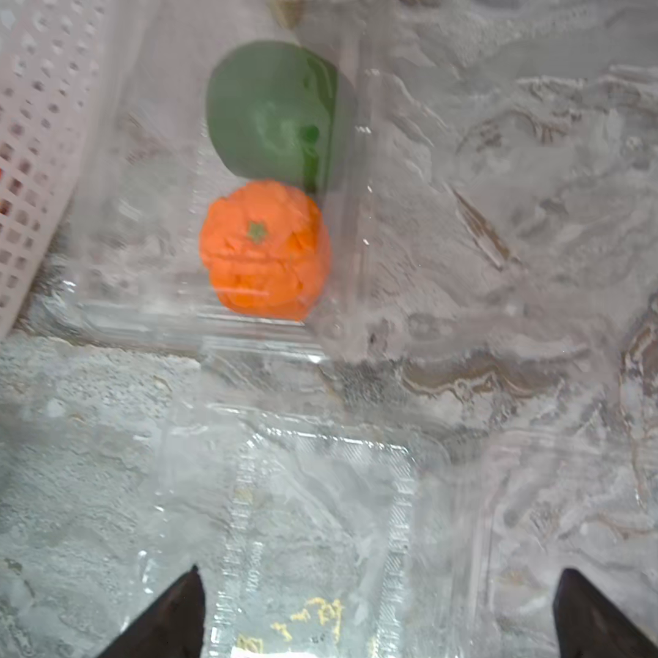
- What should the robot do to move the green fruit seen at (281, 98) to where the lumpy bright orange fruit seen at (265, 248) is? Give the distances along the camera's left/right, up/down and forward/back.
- Left 0.9 cm, down 6.2 cm, forward 0.5 cm
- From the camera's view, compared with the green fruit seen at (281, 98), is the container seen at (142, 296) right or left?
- Left
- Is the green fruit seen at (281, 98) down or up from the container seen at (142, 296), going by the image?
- Up
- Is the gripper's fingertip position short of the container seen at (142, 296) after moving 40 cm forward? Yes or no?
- No
